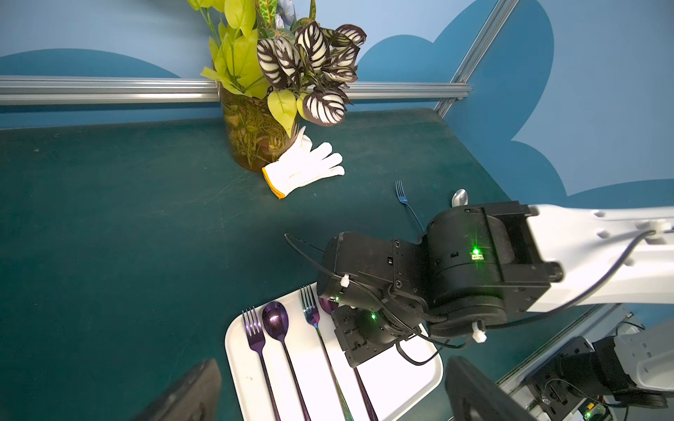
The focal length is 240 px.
[INFO] claw alignment to the vase: left 14.0 cm; up 2.6 cm
[INFO] the purple fork @ (251,320) distance along gripper axis: 19.6 cm
[INFO] the vase forward offset from the fingertips along the approach axis: 40.4 cm
